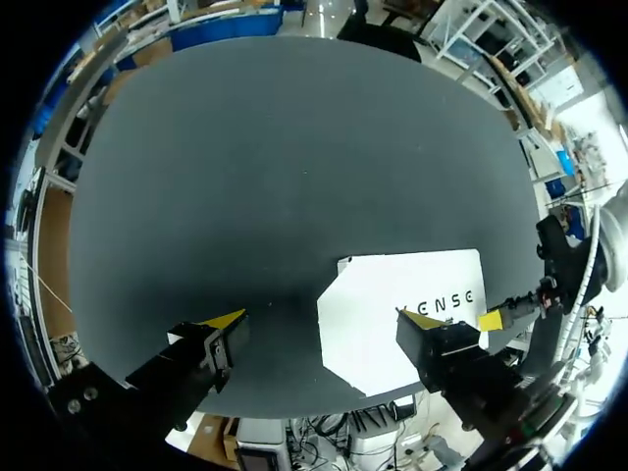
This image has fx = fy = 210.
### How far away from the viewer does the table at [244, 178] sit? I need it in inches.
9.1 inches.

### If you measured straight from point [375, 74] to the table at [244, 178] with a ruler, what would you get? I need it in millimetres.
329 millimetres.

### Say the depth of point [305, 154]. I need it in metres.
0.249 metres.

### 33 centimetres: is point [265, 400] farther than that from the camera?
No.

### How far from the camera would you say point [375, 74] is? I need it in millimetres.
297 millimetres.

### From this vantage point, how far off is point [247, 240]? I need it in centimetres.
22.4 centimetres.

